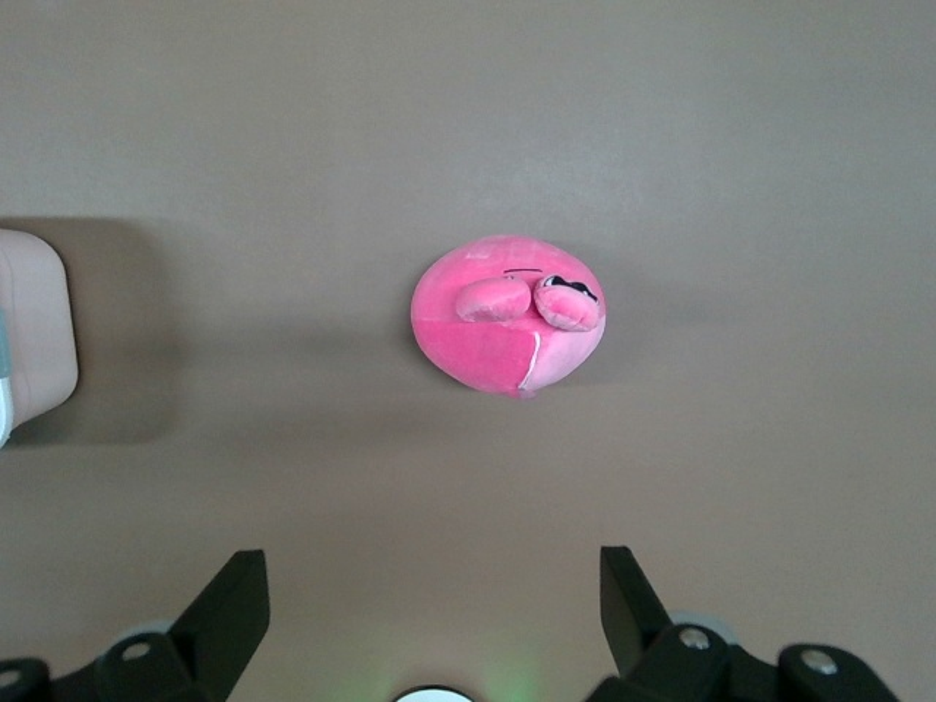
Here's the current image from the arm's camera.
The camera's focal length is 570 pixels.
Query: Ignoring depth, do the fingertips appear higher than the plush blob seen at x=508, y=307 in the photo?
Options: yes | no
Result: no
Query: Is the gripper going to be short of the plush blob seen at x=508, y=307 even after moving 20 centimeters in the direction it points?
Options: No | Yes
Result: Yes
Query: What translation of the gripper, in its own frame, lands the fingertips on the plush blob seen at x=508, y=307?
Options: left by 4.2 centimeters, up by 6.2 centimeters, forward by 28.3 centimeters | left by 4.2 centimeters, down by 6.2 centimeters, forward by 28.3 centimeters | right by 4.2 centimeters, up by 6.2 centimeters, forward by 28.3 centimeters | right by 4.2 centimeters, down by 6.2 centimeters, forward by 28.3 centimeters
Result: right by 4.2 centimeters, up by 6.2 centimeters, forward by 28.3 centimeters
